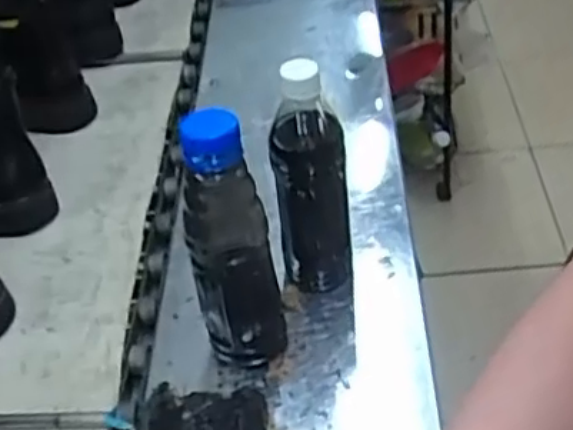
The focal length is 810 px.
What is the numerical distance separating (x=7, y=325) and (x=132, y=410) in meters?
0.163

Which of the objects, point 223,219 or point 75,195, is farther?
point 75,195

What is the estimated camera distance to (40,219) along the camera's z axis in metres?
0.846

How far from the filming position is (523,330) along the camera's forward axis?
40.3 centimetres

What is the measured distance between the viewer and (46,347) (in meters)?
0.731

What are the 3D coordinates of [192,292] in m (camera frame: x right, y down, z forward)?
(-0.082, 0.068, 0.715)

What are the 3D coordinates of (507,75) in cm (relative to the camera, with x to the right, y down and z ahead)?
(51.3, -32.4, 183.7)

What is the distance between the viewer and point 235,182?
55.1 cm

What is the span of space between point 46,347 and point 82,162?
0.252 meters

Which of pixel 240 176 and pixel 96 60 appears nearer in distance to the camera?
pixel 240 176

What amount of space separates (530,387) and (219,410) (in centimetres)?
23.5

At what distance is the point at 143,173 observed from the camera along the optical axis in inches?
34.54

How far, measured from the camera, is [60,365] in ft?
2.360

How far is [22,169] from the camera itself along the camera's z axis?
828 millimetres

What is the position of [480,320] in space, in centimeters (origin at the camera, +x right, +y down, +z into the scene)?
(36.7, 19.9, 151.0)

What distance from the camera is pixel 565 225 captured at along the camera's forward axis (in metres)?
1.849

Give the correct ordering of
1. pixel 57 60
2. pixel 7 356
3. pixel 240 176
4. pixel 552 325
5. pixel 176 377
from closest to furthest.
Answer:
1. pixel 552 325
2. pixel 240 176
3. pixel 176 377
4. pixel 7 356
5. pixel 57 60

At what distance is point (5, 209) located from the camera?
0.823 metres

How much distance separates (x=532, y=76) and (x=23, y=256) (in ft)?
4.535

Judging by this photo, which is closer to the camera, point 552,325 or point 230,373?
point 552,325

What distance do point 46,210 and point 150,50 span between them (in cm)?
34.0

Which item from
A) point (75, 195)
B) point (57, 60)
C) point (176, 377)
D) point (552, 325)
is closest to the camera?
point (552, 325)

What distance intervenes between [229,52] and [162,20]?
140 millimetres
